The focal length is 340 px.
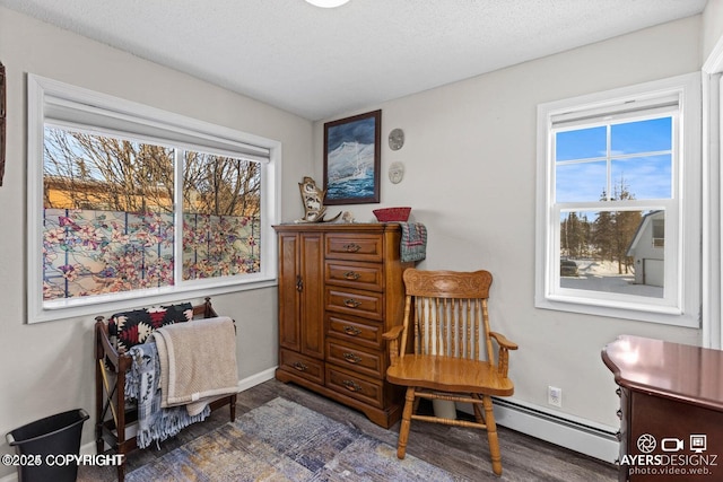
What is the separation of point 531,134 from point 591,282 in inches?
40.5

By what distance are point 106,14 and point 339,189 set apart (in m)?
1.99

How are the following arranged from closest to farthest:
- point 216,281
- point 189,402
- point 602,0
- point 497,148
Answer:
1. point 602,0
2. point 189,402
3. point 497,148
4. point 216,281

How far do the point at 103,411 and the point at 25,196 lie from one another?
1296 millimetres

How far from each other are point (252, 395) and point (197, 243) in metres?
1.31

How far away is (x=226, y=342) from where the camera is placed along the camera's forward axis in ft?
7.22

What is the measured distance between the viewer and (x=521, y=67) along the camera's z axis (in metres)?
2.27

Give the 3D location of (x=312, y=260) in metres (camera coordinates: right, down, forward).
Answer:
(-0.40, 0.16, 2.78)

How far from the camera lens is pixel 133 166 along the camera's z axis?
233 cm

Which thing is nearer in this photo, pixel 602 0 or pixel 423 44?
pixel 602 0

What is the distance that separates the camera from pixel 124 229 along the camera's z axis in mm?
2273

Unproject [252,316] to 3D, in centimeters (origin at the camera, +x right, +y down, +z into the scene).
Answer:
(-95, 66, 295)

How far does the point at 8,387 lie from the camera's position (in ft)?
5.74

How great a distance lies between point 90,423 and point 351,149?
2719mm

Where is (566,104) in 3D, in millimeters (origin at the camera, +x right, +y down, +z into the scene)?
(1272, -848, 2102)

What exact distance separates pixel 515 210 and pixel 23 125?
289 cm

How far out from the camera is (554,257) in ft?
7.34

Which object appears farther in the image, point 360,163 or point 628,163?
point 360,163

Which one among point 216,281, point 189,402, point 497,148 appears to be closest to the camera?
point 189,402

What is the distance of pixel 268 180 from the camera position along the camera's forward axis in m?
3.14

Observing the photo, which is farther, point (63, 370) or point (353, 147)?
point (353, 147)

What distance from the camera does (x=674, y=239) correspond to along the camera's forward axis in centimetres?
188

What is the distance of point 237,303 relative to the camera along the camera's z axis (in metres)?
2.84
